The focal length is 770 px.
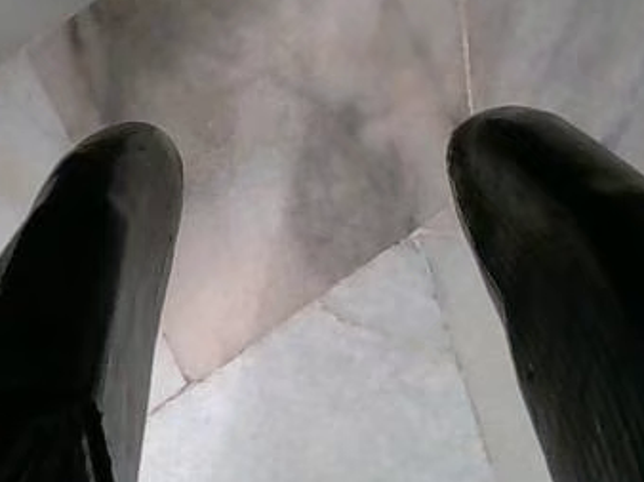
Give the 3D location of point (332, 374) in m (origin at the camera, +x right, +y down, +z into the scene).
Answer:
(0.006, 0.113, 0.690)

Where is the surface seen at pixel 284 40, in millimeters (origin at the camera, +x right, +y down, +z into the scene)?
(-31, -166, 629)

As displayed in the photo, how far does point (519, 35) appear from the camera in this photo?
26.03 inches

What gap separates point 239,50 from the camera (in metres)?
0.624

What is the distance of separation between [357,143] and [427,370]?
20.7cm

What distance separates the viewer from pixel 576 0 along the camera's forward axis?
0.664 m

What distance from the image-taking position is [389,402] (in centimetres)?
70.3

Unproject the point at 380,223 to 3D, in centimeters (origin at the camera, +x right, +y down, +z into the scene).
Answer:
(4.7, -1.6, 67.1)

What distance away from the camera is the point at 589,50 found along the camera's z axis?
67.4cm

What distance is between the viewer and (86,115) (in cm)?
61.3

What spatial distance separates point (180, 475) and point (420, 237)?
293mm

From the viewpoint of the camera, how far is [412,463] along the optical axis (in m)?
0.719

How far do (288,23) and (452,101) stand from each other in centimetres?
15.3

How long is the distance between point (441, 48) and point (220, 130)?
0.197m

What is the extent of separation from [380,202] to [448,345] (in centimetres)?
13.9

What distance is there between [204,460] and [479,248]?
62.3 centimetres

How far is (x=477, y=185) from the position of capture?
10.0cm

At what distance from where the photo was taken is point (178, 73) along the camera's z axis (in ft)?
2.033
